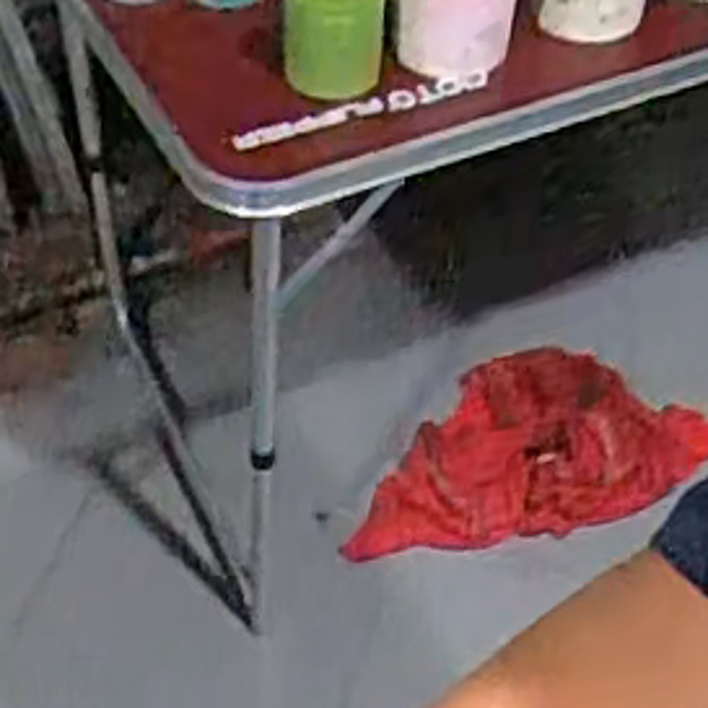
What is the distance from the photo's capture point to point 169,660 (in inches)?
65.74

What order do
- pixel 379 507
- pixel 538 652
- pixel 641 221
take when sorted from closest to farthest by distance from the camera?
pixel 538 652 → pixel 379 507 → pixel 641 221

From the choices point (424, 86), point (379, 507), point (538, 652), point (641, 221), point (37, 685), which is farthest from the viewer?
point (641, 221)

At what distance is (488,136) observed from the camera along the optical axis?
1.331m

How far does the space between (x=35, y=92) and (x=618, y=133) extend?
692 millimetres

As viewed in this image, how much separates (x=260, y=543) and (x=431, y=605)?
0.760ft

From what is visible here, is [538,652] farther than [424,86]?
No

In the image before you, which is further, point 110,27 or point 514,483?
point 514,483

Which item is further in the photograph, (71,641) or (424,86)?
(71,641)

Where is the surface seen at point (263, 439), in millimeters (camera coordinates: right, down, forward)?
(-101, 96, 1667)

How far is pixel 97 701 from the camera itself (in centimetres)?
163.5

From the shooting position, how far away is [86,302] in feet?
6.586

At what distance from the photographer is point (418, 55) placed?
4.509ft

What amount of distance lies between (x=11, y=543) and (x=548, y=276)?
2.532 feet

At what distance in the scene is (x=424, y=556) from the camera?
5.897 ft

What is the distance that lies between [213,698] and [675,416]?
0.703 m

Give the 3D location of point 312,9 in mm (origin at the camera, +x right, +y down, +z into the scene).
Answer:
(-35, -293, 1292)

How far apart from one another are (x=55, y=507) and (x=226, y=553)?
0.207m

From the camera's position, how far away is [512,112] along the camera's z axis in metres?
1.330

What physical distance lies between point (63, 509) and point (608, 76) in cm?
80.2

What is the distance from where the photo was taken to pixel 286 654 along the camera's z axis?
5.646 feet

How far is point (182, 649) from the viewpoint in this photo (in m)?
1.683

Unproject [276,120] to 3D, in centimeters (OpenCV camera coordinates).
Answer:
(-6.8, -20.4, 132.8)
